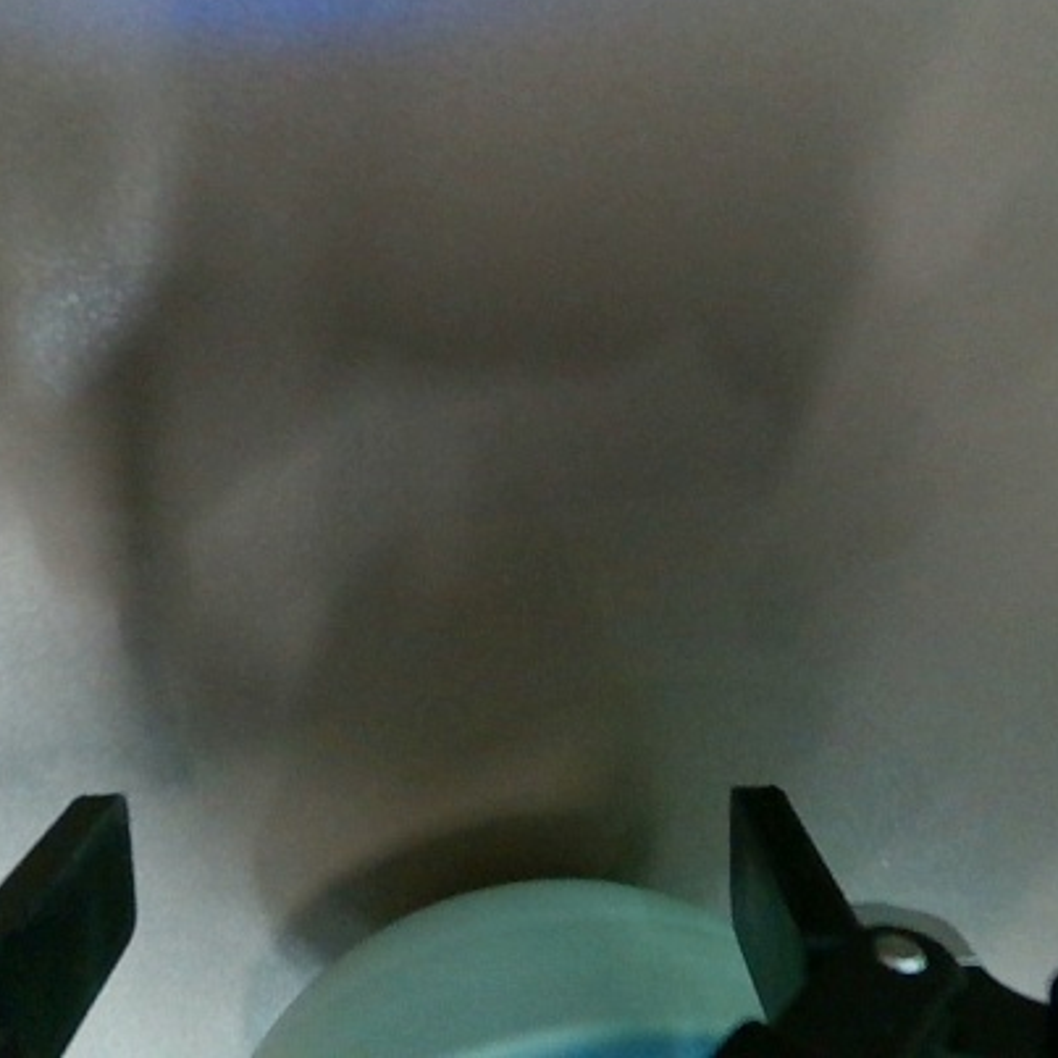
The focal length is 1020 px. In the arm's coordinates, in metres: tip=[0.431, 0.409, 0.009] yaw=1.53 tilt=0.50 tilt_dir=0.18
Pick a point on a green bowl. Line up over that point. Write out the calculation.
Green bowl: at (497, 967)
Where the gripper would land: (430, 744)
Error right in the picture ≈ 0.008 m
Error up in the picture ≈ -0.013 m
Picture right, in the arm's axes = (cos(yaw), sin(yaw)) = (cos(1.53), sin(1.53)) = (0.041, 0.999)
Picture up, in the arm's axes = (-sin(yaw), cos(yaw)) = (-0.999, 0.041)
Move = error right * picture right + error up * picture up = 0.008 * (0.041, 0.999) + (-0.013) * (-0.999, 0.041) = (0.013, 0.007) m
New position = tip + move = (0.431, 0.409) + (0.013, 0.007) = (0.444, 0.416) m
Length of the move = sqrt(0.013^2 + 0.007^2) = 0.015 m
Lined up before the move (within 0.02 m)? 0.015 < 0.02, so yes
